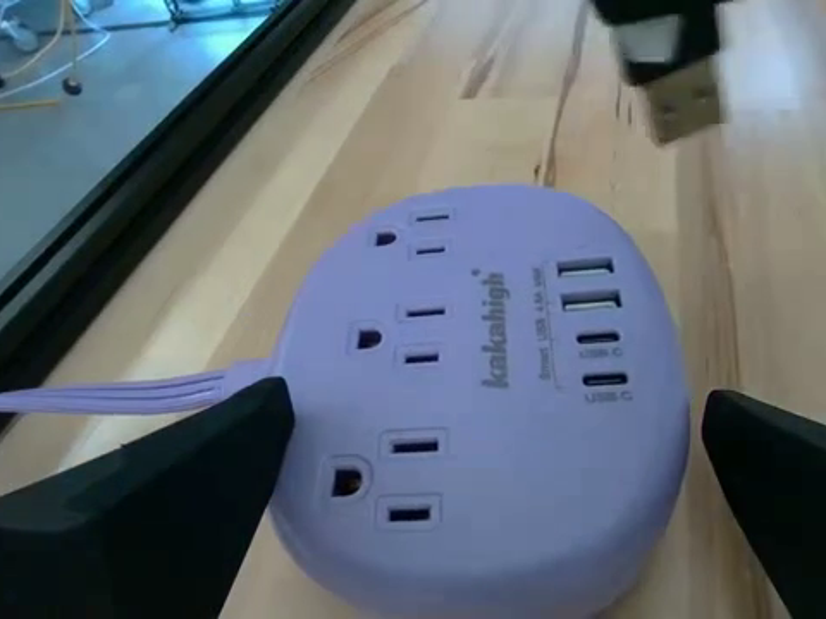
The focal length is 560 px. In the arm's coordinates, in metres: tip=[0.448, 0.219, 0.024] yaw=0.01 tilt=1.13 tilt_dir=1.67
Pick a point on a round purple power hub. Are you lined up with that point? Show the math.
Round purple power hub: at (479, 379)
Going straight down, the gripper lands at: (503, 424)
Error right in the image: about -0.005 m
Error up in the image: about 0.011 m
Image right, in the arm's axes = (cos(yaw), sin(yaw)) = (cos(0.01), sin(0.01)) = (1.000, 0.010)
Image up, in the arm's axes = (-sin(yaw), cos(yaw)) = (-0.010, 1.000)
Move = error right * image right + error up * image up = -0.005 * (1.000, 0.010) + 0.011 * (-0.010, 1.000) = (-0.005, 0.011) m
Goal = tip + move = (0.448, 0.219) + (-0.005, 0.011) = (0.443, 0.230) m
Distance to move = sqrt((-0.005)^2 + 0.011^2) = 0.012 m
Lined up (within 0.02 m)? 0.012 < 0.02, so yes
